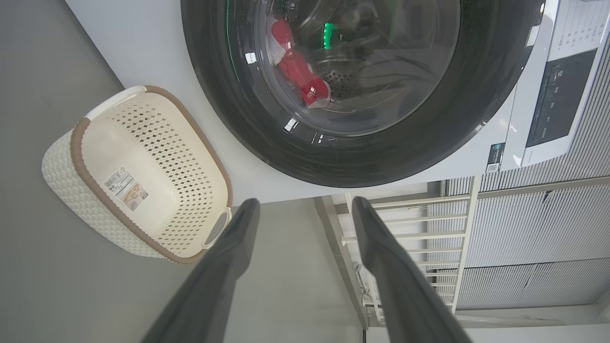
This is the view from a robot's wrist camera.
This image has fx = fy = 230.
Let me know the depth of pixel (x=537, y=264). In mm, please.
About 1948 mm.
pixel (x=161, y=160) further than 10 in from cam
Yes.
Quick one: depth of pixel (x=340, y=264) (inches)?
About 79.4 in.
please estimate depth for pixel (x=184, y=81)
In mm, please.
About 420 mm.
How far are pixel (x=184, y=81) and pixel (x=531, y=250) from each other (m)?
About 2.659 m.
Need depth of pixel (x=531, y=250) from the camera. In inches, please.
About 73.2 in.
